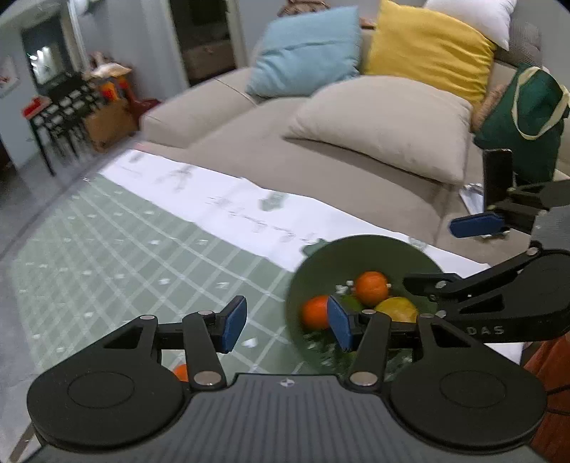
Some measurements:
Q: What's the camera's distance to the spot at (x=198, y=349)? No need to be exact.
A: 8 cm
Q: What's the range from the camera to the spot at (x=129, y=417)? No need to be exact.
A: 4 cm
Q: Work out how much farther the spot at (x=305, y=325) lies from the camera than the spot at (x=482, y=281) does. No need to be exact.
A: 18 cm
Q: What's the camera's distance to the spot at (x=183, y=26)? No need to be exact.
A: 316 cm
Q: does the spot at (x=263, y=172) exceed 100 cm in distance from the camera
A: no
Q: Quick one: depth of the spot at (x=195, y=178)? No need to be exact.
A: 59 cm
